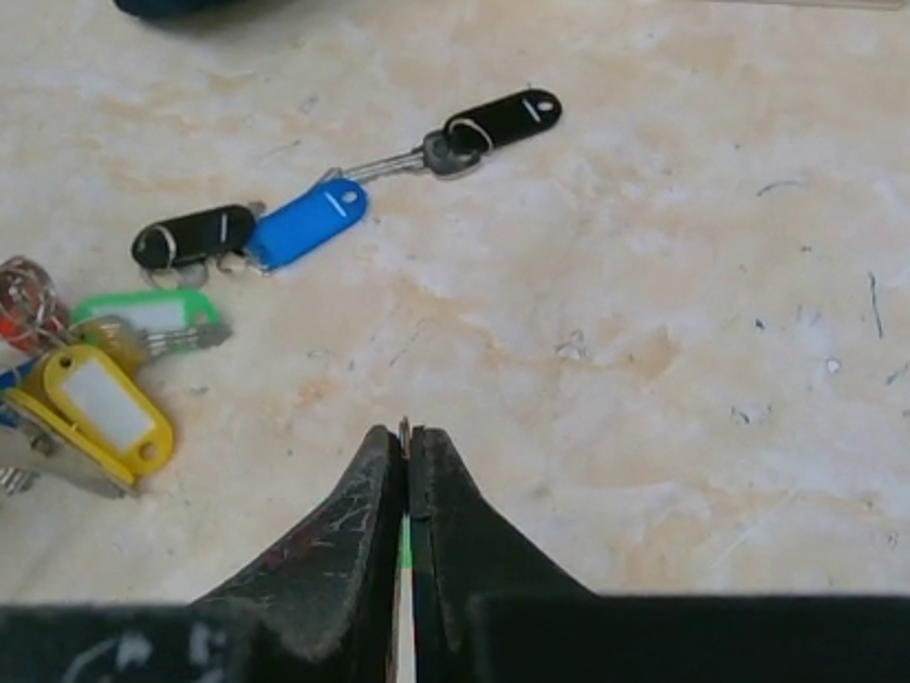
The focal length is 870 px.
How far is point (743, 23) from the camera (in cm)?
35.3
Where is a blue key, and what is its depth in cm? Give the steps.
Position in the image: (316, 217)
Edge pixels: (250, 256), (362, 189)
Size in the image = √((362 - 250)² + (256 - 189)²) = 131 px
Real size ≈ 4.9 cm
Distance = focal length · real size / size in the image = 870 · 4.9 / 131 = 32.5 cm
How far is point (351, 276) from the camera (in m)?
0.31
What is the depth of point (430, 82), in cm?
35.6
